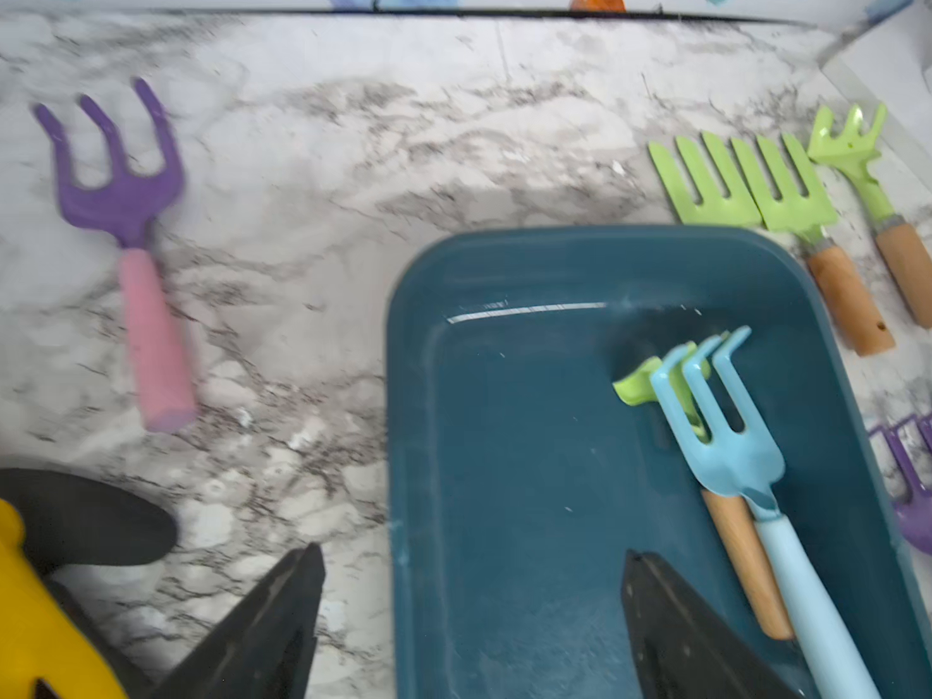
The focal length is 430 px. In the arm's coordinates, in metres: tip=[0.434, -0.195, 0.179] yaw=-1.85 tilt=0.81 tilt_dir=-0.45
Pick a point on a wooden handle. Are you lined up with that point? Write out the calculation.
Wooden handle: at (743, 565)
Spot straight below the gripper: (424, 516)
Gap right in the image ≈ 0.187 m
Gap up in the image ≈ -0.028 m
Image right, in the arm's axes = (cos(yaw), sin(yaw)) = (cos(-1.85), sin(-1.85)) = (-0.276, -0.961)
Image up, in the arm's axes = (-sin(yaw), cos(yaw)) = (0.961, -0.276)
Move = gap right * image right + gap up * image up = 0.187 * (-0.276, -0.961) + (-0.028) * (0.961, -0.276) = (-0.079, -0.172) m
Goal = tip + move = (0.434, -0.195) + (-0.079, -0.172) = (0.355, -0.367) m
Distance to move = sqrt((-0.079)^2 + (-0.172)^2) = 0.189 m
Lined up (within 0.02 m)? 0.189 >= 0.02, so no
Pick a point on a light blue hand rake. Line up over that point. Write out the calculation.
Light blue hand rake: at (731, 460)
Spot straight below the gripper: (424, 516)
Gap right in the image ≈ 0.181 m
Gap up in the image ≈ 0.028 m
Image right, in the arm's axes = (cos(yaw), sin(yaw)) = (cos(-1.85), sin(-1.85)) = (-0.276, -0.961)
Image up, in the arm's axes = (-sin(yaw), cos(yaw)) = (0.961, -0.276)
Move = gap right * image right + gap up * image up = 0.181 * (-0.276, -0.961) + 0.028 * (0.961, -0.276) = (-0.023, -0.182) m
Goal = tip + move = (0.434, -0.195) + (-0.023, -0.182) = (0.411, -0.377) m
Distance to move = sqrt((-0.023)^2 + (-0.182)^2) = 0.183 m
Lined up to begin with (within 0.02 m)? 0.183 >= 0.02, so no
